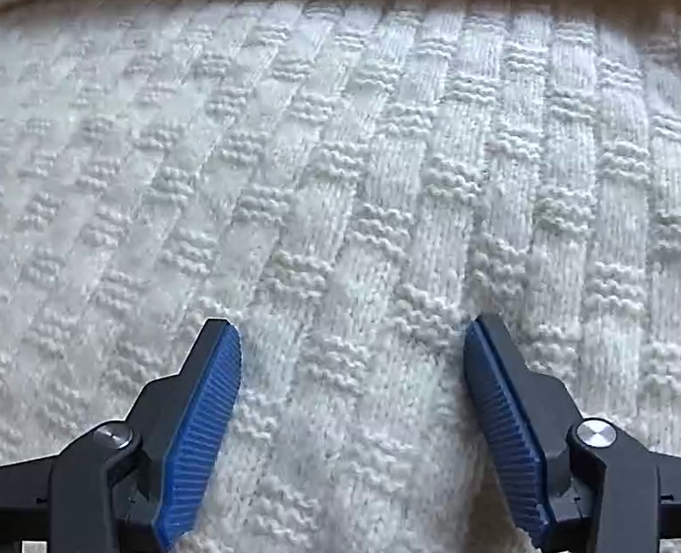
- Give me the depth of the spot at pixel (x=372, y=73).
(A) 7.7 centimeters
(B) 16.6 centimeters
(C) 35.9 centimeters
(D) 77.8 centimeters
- (B) 16.6 centimeters
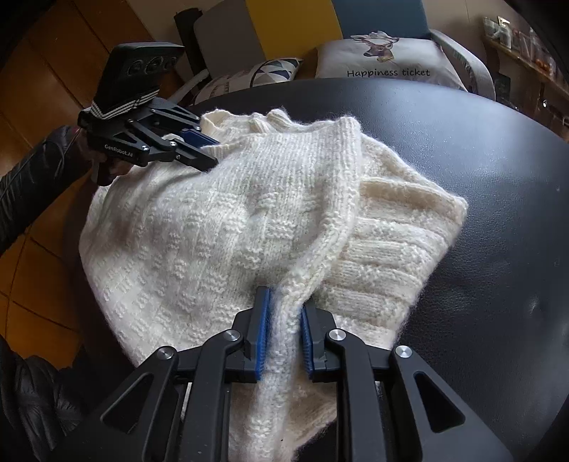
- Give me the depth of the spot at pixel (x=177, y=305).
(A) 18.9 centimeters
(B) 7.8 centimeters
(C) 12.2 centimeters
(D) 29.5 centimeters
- (C) 12.2 centimeters
